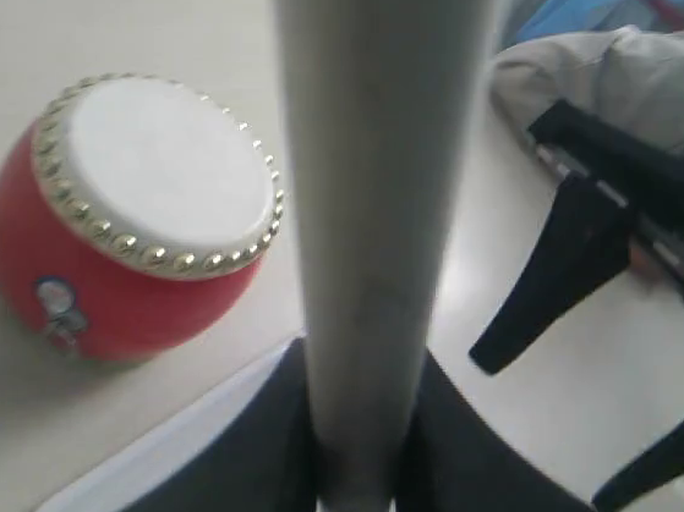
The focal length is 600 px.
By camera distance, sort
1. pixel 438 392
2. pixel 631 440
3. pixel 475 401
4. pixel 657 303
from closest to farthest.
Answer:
pixel 438 392 < pixel 475 401 < pixel 631 440 < pixel 657 303

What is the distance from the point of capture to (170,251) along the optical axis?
268mm

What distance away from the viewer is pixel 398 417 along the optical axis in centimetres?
8.3

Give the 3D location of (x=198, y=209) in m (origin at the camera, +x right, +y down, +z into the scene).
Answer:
(-0.067, -0.022, 0.285)

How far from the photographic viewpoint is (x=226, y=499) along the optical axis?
67mm

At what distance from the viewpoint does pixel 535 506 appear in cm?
6.6

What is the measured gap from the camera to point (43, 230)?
0.262 metres

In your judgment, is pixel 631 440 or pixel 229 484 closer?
pixel 229 484

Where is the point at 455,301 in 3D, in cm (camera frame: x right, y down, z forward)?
(10.3, 4.1, 54.4)

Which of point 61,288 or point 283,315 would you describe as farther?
point 283,315

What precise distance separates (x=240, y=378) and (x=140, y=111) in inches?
6.58

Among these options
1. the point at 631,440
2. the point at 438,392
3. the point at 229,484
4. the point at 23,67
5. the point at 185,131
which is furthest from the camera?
the point at 631,440

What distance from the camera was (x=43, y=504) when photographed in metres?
0.283

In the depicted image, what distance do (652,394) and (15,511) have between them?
60.0 centimetres

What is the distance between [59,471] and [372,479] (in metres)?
0.254

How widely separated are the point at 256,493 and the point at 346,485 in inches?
1.11

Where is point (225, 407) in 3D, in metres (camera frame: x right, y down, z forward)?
(-0.067, 0.088, 0.359)

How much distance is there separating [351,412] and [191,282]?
8.45 inches

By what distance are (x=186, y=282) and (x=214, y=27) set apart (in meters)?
0.379

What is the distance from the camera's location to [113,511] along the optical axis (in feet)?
0.977

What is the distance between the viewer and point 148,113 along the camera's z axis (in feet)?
0.992

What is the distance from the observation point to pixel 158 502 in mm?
66
